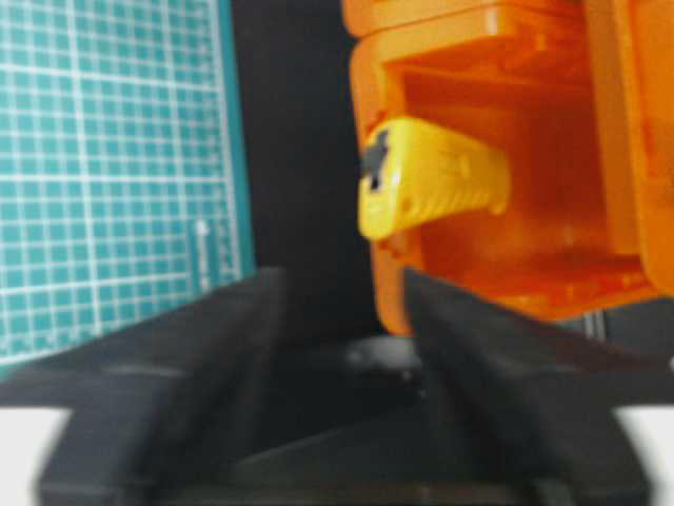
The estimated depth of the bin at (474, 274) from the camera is 30.3 cm.
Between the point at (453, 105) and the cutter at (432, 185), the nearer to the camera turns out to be the cutter at (432, 185).
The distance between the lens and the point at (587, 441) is 5.9 cm.
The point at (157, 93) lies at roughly 34.6 cm from the camera.
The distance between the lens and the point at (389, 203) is 20.0 cm.
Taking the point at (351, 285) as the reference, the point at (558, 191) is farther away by 20.6 cm.
